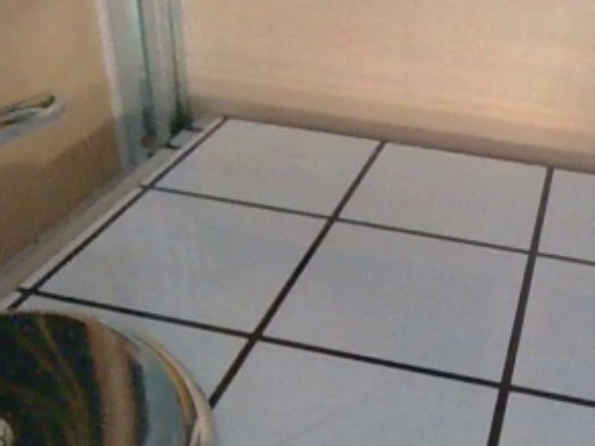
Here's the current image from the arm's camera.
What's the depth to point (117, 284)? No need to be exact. 36 centimeters
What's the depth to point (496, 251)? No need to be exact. 38 centimeters
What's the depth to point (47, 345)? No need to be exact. 29 centimeters
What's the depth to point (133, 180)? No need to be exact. 47 centimeters
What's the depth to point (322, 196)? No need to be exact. 43 centimeters
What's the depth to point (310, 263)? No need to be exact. 37 centimeters
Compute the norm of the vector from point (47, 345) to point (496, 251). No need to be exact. 20 centimeters
